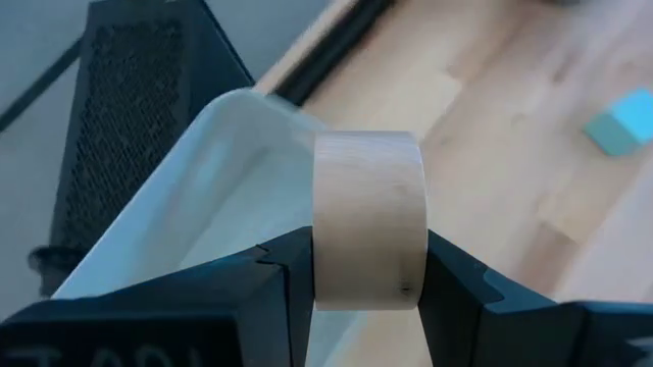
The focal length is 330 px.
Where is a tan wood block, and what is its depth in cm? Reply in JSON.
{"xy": [368, 204], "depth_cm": 9.7}
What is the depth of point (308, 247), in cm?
9.0
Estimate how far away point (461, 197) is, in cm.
23.9
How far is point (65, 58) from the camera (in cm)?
152.0
